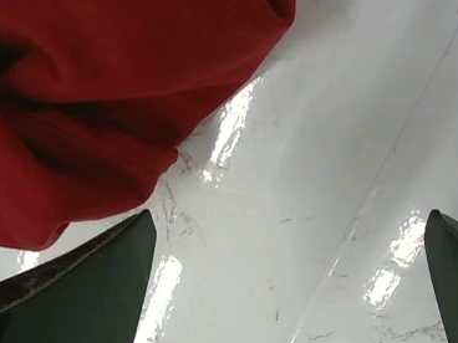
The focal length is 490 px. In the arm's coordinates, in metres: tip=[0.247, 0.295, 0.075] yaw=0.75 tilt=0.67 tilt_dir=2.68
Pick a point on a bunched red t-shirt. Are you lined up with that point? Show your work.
Bunched red t-shirt: at (86, 34)
Going straight down, the gripper lands at: (328, 171)
Gap right in the picture ≈ -0.068 m
Gap up in the picture ≈ 0.058 m
Picture right, in the arm's axes = (cos(yaw), sin(yaw)) = (cos(0.75), sin(0.75)) = (0.732, 0.682)
Picture up, in the arm's axes = (-sin(yaw), cos(yaw)) = (-0.682, 0.732)
Move = gap right × picture right + gap up × picture up = -0.068 × (0.732, 0.682) + 0.058 × (-0.682, 0.732) = (-0.089, -0.004) m
Goal = tip + move = (0.247, 0.295) + (-0.089, -0.004) = (0.158, 0.291) m
Length of the move = √((-0.089)² + (-0.004)²) = 0.089 m
Lined up (within 0.02 m)? 0.089 ≥ 0.02, so no
